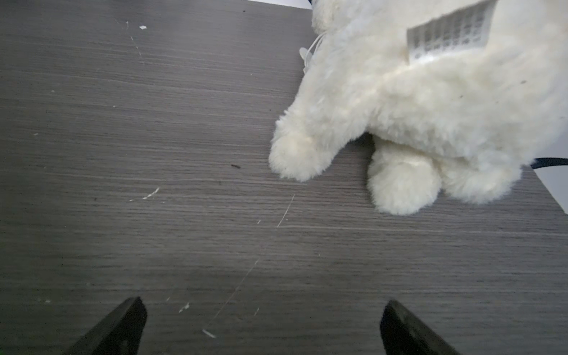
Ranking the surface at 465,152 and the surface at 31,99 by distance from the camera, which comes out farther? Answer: surface at 31,99
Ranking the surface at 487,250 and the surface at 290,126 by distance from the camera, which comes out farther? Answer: surface at 487,250
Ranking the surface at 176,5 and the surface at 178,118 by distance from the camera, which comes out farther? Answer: surface at 176,5
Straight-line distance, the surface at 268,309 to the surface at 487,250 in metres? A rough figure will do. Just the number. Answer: 0.16
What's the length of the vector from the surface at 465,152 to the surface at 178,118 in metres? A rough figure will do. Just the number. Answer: 0.19
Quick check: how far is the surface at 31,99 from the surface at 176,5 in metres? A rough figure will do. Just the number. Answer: 0.21
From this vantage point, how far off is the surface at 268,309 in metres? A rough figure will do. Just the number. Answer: 0.13
